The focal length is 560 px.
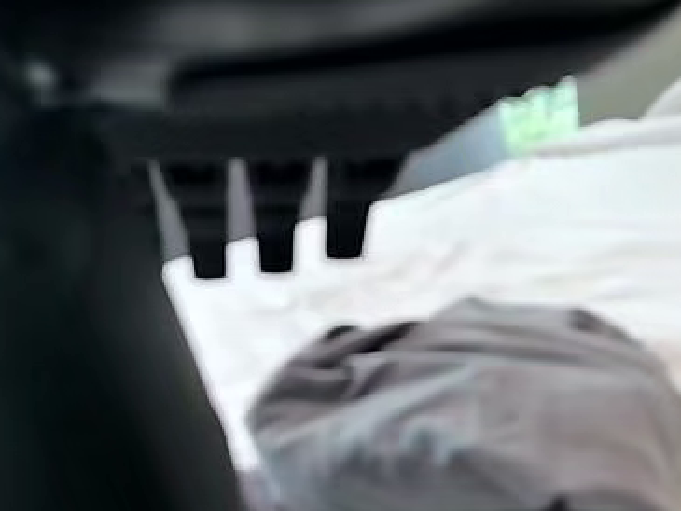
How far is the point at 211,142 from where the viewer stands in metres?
0.072

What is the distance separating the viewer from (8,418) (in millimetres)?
54

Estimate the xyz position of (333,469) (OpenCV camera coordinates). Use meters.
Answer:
(-0.004, 0.097, 0.251)

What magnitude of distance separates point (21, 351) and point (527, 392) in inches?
8.98

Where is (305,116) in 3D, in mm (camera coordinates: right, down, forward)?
(-5, -17, 69)

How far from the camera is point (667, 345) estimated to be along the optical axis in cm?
35.9

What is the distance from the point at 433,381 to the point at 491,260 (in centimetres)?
40.7

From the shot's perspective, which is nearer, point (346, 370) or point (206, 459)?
point (206, 459)

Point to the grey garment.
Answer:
[476,420]

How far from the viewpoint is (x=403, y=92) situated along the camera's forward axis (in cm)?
6.6

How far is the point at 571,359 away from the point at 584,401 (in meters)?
0.031

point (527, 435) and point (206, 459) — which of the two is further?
point (527, 435)

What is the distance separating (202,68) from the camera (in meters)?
0.057

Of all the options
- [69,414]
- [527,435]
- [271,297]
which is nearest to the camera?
[69,414]

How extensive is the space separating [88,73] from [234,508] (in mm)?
57

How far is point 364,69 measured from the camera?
0.062 metres

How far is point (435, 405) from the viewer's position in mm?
248

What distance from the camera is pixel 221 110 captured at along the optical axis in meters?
0.065
